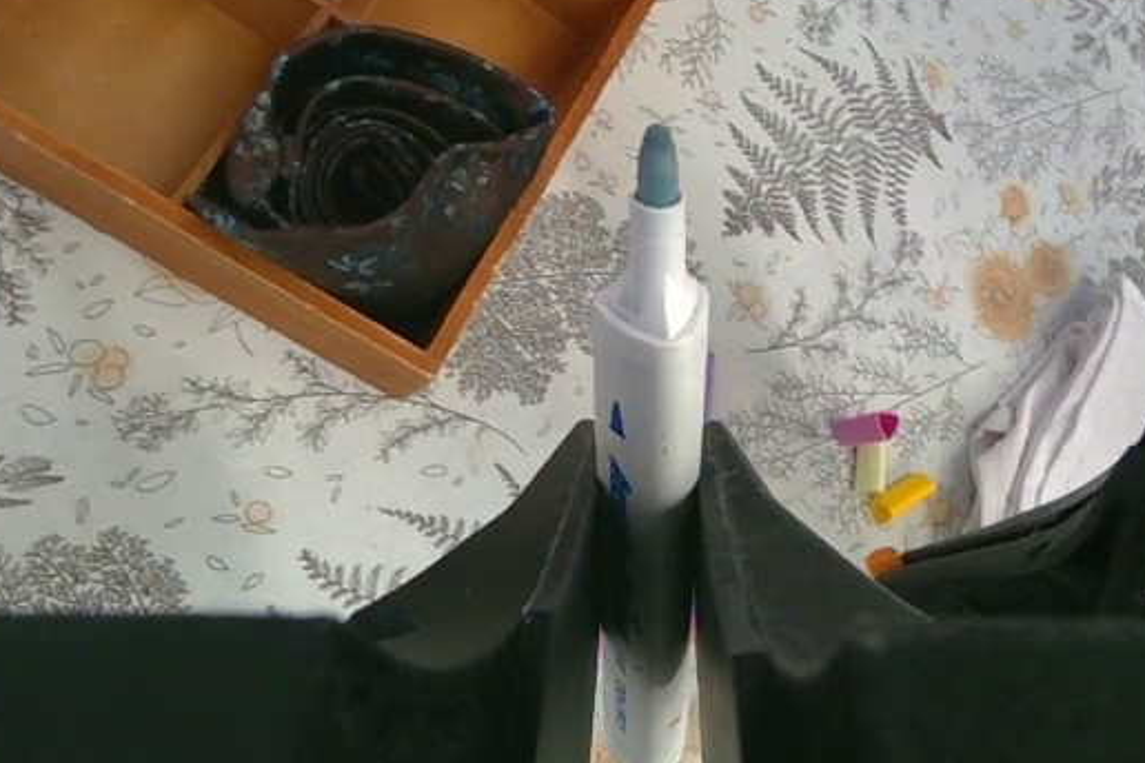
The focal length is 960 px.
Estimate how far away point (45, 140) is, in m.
0.261
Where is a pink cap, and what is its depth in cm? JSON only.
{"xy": [866, 426], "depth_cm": 39.9}
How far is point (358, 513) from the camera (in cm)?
32.0
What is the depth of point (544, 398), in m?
0.360
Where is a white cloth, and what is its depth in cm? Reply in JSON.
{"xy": [1064, 424], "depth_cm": 45.4}
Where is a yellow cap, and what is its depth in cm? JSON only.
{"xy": [913, 486], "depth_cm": 42.1}
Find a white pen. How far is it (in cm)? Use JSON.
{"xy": [651, 304], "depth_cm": 9.6}
